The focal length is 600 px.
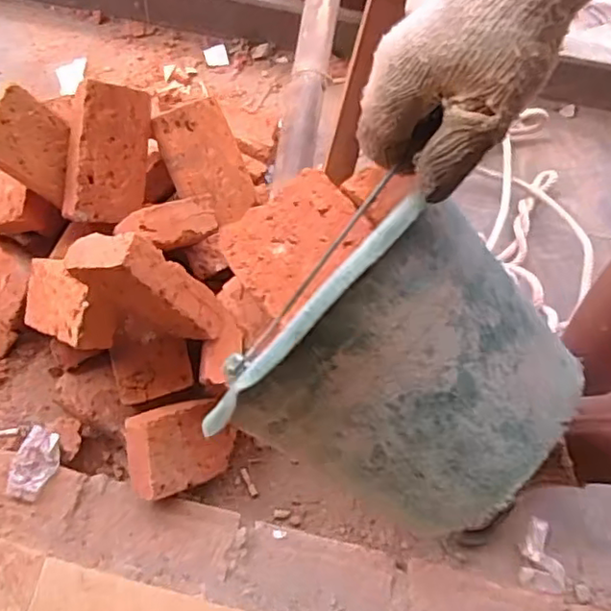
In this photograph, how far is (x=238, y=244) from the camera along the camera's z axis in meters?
0.441

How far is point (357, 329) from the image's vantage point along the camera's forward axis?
35.8cm

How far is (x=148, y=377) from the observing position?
84.0 centimetres

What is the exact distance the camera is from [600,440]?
451 millimetres

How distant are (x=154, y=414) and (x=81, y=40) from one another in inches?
33.44

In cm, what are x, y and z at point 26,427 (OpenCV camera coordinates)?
(-41.0, 17.7, 86.6)

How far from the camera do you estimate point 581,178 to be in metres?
1.220

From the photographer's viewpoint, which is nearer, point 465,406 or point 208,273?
point 465,406

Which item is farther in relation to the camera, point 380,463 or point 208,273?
point 208,273

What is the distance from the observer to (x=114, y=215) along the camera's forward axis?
33.20 inches

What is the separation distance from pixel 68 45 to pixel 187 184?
586mm

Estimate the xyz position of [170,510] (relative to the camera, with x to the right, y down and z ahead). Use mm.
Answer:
(-184, 270, 828)

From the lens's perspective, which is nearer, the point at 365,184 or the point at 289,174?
the point at 365,184

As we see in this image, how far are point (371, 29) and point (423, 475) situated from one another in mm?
483

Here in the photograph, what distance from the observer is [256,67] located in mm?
1230

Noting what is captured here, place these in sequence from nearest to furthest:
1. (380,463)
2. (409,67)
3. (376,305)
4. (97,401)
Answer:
1. (409,67)
2. (376,305)
3. (380,463)
4. (97,401)

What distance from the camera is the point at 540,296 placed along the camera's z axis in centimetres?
98.7

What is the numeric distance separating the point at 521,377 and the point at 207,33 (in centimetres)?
111.7

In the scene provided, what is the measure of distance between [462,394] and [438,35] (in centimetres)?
20.4

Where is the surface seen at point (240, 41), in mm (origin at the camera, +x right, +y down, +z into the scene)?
(-140, -574, 1241)

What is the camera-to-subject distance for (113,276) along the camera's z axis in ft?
2.137

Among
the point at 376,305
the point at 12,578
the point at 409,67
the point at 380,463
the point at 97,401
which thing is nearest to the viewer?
the point at 409,67

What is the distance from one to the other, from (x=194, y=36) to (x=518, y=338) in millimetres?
1103
